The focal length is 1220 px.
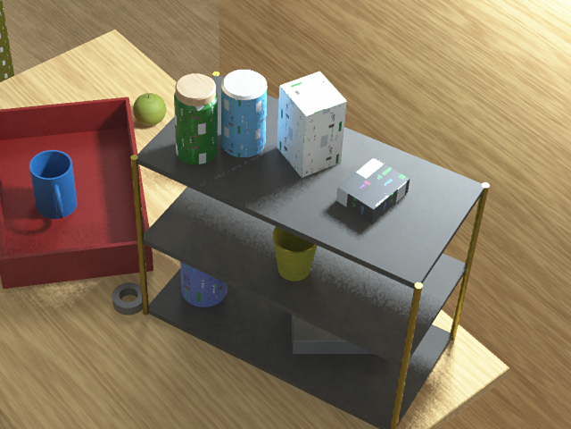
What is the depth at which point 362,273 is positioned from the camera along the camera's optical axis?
191.1 centimetres

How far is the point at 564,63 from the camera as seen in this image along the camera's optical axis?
6.623 feet

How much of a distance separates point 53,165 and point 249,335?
1.630 ft

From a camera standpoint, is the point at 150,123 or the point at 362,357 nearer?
the point at 362,357

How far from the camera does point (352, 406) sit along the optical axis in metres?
1.952

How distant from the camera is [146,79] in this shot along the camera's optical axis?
249.7 cm

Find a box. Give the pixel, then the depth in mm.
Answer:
(372, 189), 1747 mm

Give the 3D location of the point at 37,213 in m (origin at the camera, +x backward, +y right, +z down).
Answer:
(-2.228, -0.451, -0.002)

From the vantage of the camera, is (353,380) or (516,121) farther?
(516,121)

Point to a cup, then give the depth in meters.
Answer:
(293, 255), 1.837 meters

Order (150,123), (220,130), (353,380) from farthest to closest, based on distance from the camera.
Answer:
1. (150,123)
2. (353,380)
3. (220,130)

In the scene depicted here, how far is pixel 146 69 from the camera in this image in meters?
2.520

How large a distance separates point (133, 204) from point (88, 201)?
3.24 inches

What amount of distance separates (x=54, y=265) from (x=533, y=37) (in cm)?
89.6

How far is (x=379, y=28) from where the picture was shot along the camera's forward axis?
236.7 cm

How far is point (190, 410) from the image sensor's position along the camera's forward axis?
6.395 ft

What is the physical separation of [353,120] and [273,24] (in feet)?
0.927

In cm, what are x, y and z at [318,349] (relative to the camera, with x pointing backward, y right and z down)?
(-201.3, 5.4, 22.2)

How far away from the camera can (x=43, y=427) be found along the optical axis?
6.291 feet
